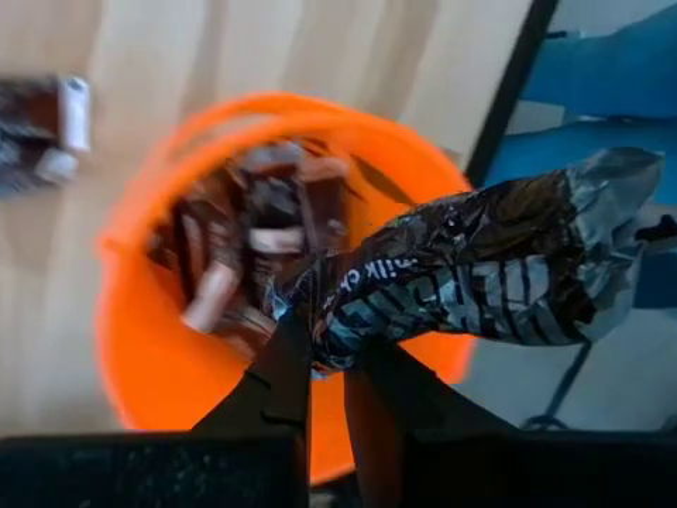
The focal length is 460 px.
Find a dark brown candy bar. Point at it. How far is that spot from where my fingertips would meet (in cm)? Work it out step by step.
Where the fingertips would meet: pixel (328, 338), depth: about 11.0 cm
Dark brown candy bar: pixel (492, 277), depth: about 7.2 cm
Ahead = object depth - fingertip depth = 7.2 - 11.0 = -3.8 cm
Right of the fingertips: about 2.2 cm
Down from the fingertips: about -1.6 cm
Straight-line distance = sqrt(ahead^2 + right^2 + down^2) = sqrt((-3.8)^2 + 2.2^2 + (-1.6)^2) = 4.7 cm
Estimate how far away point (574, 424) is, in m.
2.042
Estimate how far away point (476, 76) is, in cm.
28.2
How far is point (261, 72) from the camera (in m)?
0.236
